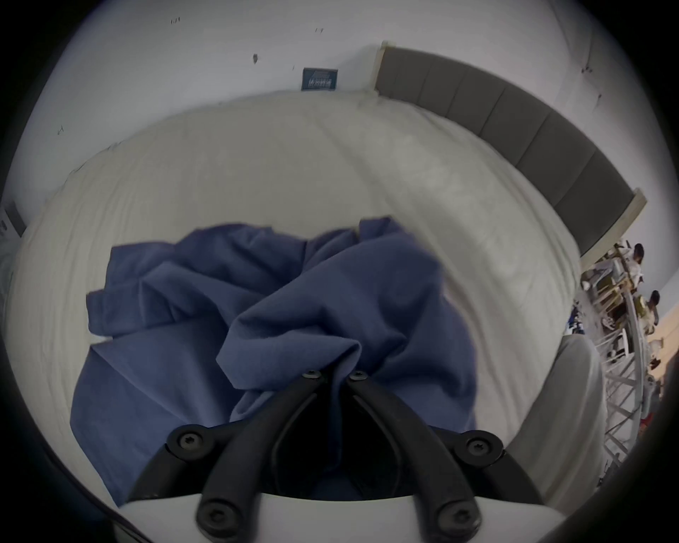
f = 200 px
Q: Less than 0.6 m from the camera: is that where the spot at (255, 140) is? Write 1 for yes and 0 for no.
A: 1
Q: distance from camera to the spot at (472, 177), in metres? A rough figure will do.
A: about 0.33 m
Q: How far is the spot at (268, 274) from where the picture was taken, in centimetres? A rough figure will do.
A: about 16 cm
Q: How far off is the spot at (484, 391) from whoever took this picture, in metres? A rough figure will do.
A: about 0.14 m
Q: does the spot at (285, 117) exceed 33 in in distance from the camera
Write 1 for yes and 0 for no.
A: 0
